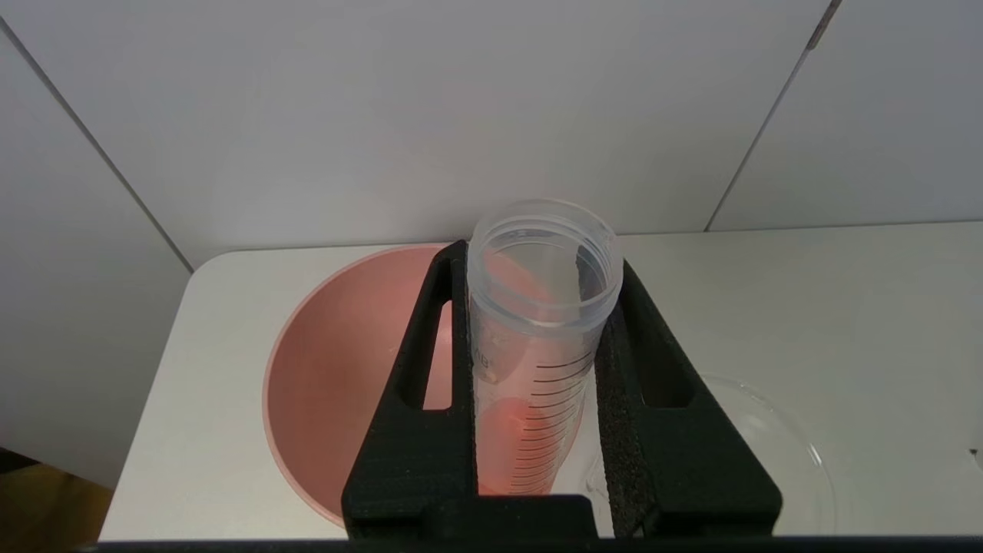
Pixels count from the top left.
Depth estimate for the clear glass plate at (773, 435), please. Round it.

30 centimetres

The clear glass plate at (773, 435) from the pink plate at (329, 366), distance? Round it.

26 centimetres

